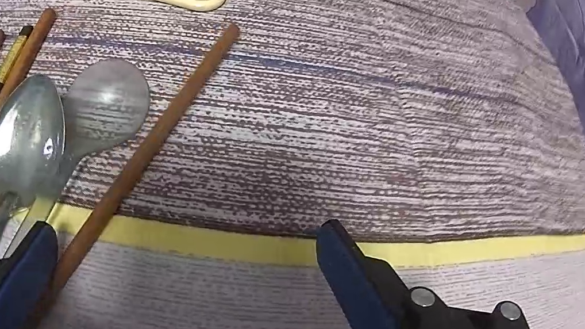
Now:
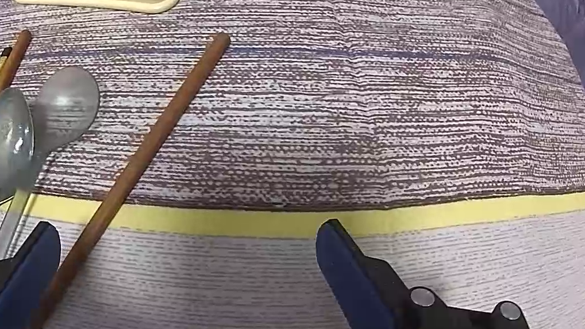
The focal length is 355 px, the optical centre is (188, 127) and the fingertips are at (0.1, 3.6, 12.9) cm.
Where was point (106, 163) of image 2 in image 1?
[151, 175]
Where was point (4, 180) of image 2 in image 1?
[24, 185]
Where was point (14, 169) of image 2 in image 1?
[37, 172]
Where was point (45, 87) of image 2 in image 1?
[79, 78]
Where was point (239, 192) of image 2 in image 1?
[298, 219]
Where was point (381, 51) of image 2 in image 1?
[423, 84]
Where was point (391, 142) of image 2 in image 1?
[434, 177]
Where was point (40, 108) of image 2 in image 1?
[70, 103]
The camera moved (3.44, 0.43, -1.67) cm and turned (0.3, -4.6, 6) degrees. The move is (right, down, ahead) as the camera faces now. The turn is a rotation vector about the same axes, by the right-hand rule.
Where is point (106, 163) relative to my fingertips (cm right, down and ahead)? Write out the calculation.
In image 1: (151, 175)
Lens distortion: small
Corrected for the turn = (151, 175) rotated by (-0.3, 4.6, -6) degrees = (185, 179)
Disparity in x = 185 - 106 = 79 px
Pixels from centre = 185 - 188 = -3 px
Depth = (focal length · move right - pixels from centre · move ahead) / disparity = (355 · 3.44 - (-3) · (-1.67)) / 79 = (1221.2 - 5.01) / 79 = 1216.19 / 79 = 15.4 cm
Right of the camera = (x - centre x) · depth / focal length = (106 - 188) · 15.4 / 355 = -3.6 cm
Down from the camera = (y - centre y) · depth / focal length = (163 - 127) · 15.4 / 355 = 1.6 cm
From the fingertips = (right, down, depth) - fingertips = (-3.6, 1.6, 15.4) - (0.1, 3.6, 12.9) = (-3.7, -2.0, 2.5) cm
Is that point where the fingertips would close? no
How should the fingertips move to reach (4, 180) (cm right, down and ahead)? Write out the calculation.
In image 1: (24, 185)
Lens distortion: too large to triangulate
Depth ≈ 14.2 cm
Right of the camera ≈ -8.2 cm
Down from the camera ≈ 2.4 cm
From the fingertips = (right, down, depth) - fingertips = (-8.2, 2.4, 14.2) - (0.1, 3.6, 12.9) = (-8.3, -1.2, 1.3) cm
Is that point where the fingertips would close? no
